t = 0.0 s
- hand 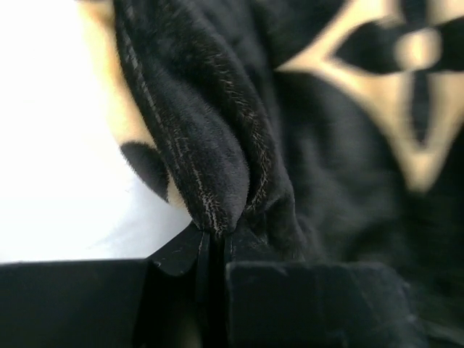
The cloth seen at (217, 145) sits 4.9 inches from the camera.
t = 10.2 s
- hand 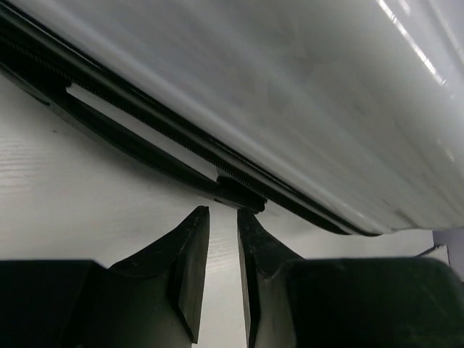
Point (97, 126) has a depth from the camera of 6.8 inches.
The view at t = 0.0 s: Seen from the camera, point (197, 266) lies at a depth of 3.2 inches.
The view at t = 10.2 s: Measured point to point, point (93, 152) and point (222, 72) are 6.8 inches apart.
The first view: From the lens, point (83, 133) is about 7.2 inches away.
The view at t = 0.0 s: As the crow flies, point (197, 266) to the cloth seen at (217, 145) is 2.3 inches.
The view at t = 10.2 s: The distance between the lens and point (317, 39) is 3.8 inches.
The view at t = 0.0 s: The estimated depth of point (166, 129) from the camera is 4.9 inches.
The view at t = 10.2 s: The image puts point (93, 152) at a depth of 9.5 inches.
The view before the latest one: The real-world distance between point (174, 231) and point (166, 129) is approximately 3.9 inches.
